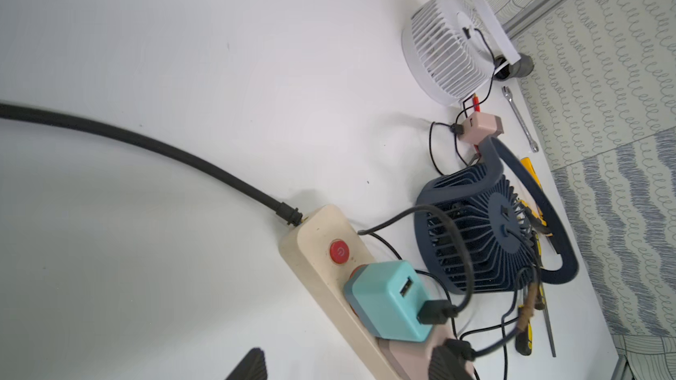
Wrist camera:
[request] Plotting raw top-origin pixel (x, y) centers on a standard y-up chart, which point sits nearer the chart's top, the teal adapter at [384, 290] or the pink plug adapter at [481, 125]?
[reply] the teal adapter
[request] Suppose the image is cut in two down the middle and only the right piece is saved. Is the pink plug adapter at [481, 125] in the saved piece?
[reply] yes
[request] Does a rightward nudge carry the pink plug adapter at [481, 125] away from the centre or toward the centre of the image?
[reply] away from the centre
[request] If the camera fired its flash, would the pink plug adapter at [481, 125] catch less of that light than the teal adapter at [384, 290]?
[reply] yes
